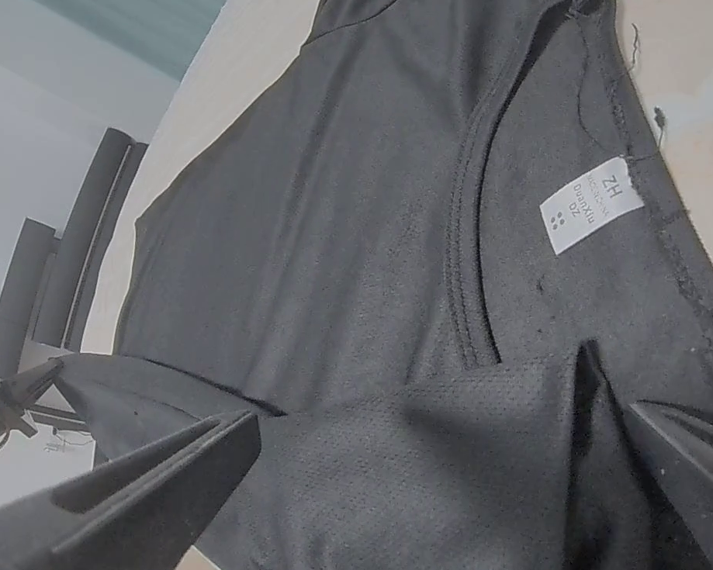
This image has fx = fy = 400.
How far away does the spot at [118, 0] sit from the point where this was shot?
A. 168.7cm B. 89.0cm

A

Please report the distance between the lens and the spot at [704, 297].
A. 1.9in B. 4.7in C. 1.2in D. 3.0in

D

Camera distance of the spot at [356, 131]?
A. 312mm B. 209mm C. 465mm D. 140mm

B

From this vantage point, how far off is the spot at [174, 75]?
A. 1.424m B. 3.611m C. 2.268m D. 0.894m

C

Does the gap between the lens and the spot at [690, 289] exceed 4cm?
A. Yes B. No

A

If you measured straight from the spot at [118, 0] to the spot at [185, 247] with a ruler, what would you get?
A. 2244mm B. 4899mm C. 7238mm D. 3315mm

A

